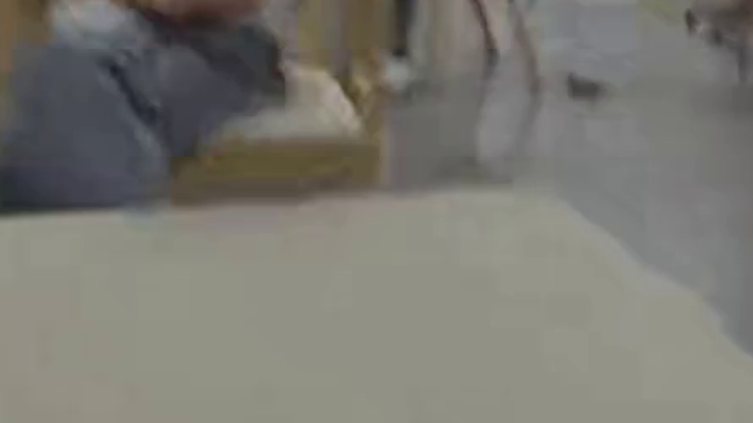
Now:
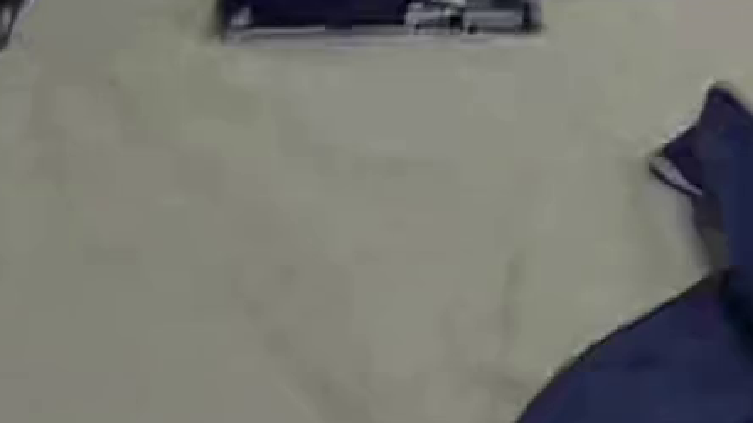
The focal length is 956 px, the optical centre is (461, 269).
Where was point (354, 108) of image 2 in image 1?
out of view
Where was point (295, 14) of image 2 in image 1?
out of view
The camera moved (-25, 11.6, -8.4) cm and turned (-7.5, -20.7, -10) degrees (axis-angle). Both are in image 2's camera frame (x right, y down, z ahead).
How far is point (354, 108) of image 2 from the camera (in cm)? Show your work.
Match in image 1: out of view, so can't triangulate
Estimated depth ≈ 74.2 cm
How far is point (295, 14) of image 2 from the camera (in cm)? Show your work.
Match in image 1: out of view, so can't triangulate
Estimated depth ≈ 89.1 cm
